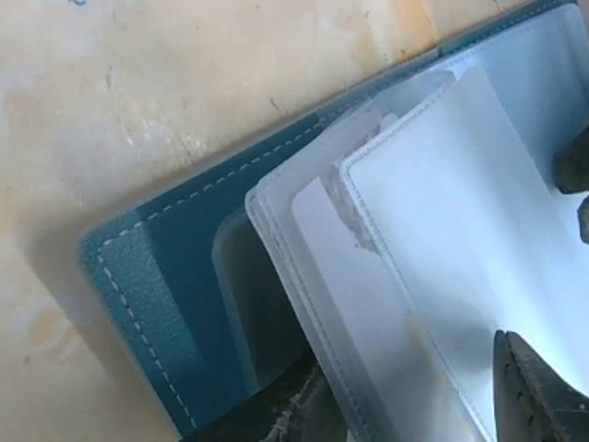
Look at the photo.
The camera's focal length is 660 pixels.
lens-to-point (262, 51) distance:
15 centimetres
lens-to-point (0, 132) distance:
13 centimetres
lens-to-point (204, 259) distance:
13 centimetres
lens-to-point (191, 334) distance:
13 centimetres
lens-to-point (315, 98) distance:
16 centimetres
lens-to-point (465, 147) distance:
16 centimetres
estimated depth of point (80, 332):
13 centimetres
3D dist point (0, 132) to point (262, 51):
5 centimetres
